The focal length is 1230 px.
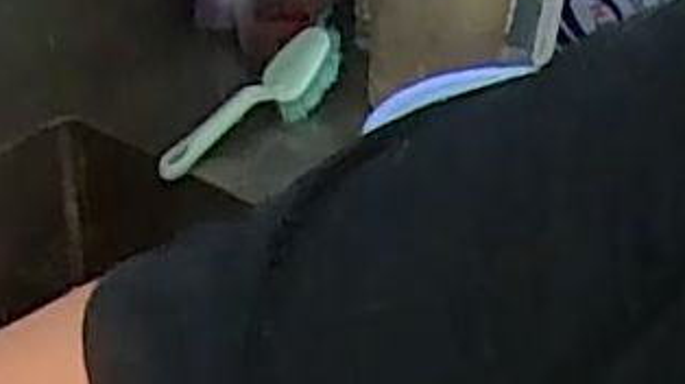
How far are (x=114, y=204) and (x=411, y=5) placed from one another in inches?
13.84

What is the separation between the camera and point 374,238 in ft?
0.975

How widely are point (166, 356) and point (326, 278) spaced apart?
5.3 centimetres

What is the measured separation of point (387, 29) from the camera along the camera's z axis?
1.236 m

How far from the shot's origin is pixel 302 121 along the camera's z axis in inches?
50.61

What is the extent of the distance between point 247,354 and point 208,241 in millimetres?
35

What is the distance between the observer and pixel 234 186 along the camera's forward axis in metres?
1.222

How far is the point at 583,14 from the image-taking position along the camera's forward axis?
1.500m

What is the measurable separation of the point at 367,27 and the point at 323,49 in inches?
2.58

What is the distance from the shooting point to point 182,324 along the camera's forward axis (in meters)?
0.328

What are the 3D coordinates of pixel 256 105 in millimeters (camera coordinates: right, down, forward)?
(-88, -88, 1254)

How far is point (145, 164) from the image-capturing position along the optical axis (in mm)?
1199

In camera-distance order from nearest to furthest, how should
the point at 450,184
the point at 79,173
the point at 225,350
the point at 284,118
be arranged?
the point at 450,184 < the point at 225,350 < the point at 79,173 < the point at 284,118

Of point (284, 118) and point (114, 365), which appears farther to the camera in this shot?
point (284, 118)

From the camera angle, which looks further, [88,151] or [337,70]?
[337,70]

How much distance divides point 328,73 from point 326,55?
0.077 ft

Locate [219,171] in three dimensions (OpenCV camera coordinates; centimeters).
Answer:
(-12.3, -2.1, 122.6)

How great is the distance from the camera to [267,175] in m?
1.255

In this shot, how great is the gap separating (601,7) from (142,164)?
0.636m

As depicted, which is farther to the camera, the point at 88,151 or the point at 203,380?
the point at 88,151

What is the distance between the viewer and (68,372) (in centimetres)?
32.5

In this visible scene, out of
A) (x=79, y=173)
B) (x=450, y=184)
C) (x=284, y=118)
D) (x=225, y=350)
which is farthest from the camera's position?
(x=284, y=118)

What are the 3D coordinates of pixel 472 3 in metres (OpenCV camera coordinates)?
(0.135, -0.196, 1.280)
